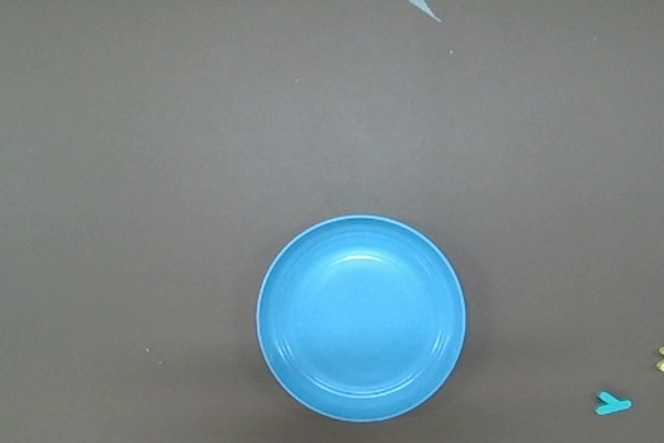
distance from camera to the blue plate ... 564 mm
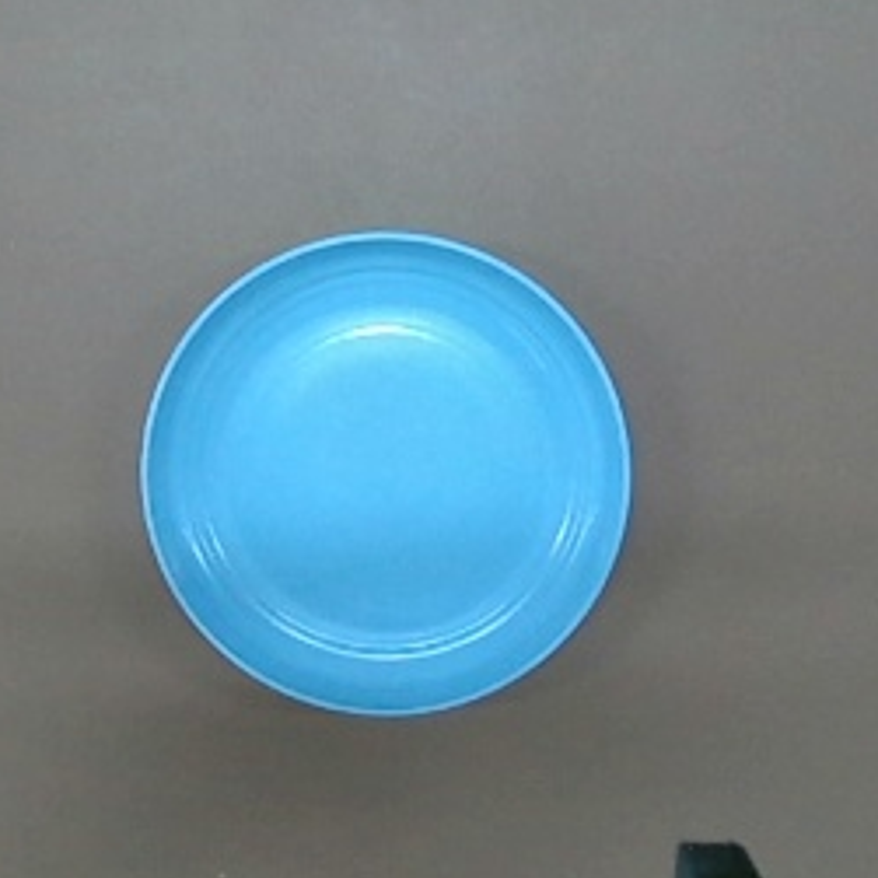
distance from camera to the blue plate ... 565 mm
